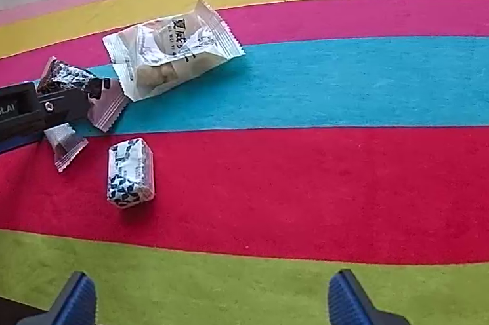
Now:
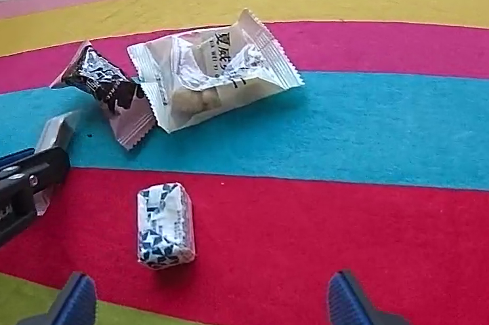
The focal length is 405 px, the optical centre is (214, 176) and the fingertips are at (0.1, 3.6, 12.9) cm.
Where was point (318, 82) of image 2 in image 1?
[258, 52]
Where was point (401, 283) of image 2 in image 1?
[322, 205]
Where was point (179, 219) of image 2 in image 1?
[139, 165]
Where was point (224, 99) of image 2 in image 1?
[180, 72]
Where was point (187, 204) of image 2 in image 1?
[147, 154]
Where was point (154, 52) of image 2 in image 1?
[124, 40]
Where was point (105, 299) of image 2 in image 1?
[84, 238]
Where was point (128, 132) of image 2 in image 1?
[104, 116]
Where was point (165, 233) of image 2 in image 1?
[128, 176]
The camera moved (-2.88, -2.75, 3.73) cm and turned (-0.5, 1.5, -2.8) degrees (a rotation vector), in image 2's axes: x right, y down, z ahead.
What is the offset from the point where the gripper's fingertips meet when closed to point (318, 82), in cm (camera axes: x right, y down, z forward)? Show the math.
In image 1: (258, 52)
Lens distortion: small
Corrected for the turn = (258, 52) rotated by (0.5, -1.5, 2.8) degrees = (253, 51)
Shift in x = 253 - 318 = -65 px
Pixels from centre = 253 - 214 = 39 px
Depth = (focal length · move right - pixels from centre · move ahead) / shift = (405 · (-2.88) - 39 · 3.73) / (-65) = (-1166.4 - 145.47) / (-65) = -1311.87 / (-65) = 20.2 cm
Right of the camera ≈ 5.5 cm
Down from the camera ≈ -4.9 cm
From the fingertips = (right, down, depth) - fingertips = (5.5, -4.9, 20.2) - (0.1, 3.6, 12.9) = (5.4, -8.5, 7.3) cm
Between the fingers? no
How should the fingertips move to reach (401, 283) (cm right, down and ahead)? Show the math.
In image 1: (322, 205)
Lens distortion: too large to triangulate
Depth ≈ 14.0 cm
Right of the camera ≈ 7.2 cm
Down from the camera ≈ 4.1 cm
From the fingertips = (right, down, depth) - fingertips = (7.2, 4.1, 14.0) - (0.1, 3.6, 12.9) = (7.1, 0.5, 1.1) cm
Between the fingers? no
